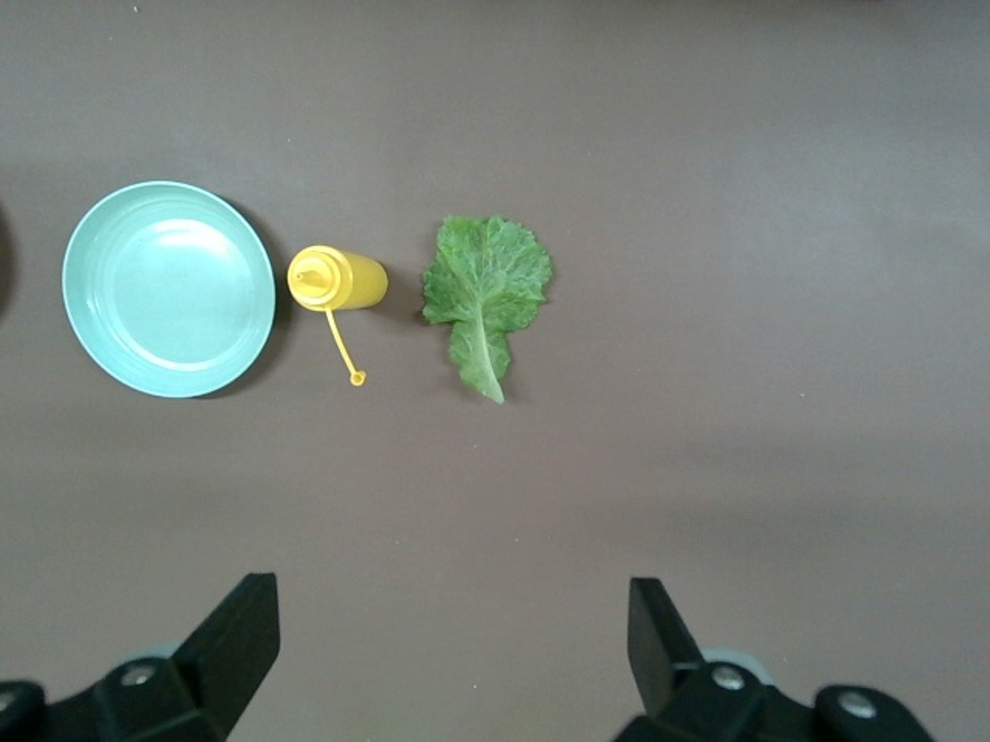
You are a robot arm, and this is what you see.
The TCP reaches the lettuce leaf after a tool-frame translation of 0.2 inches to the right, 4.2 inches up and 15.8 inches forward.
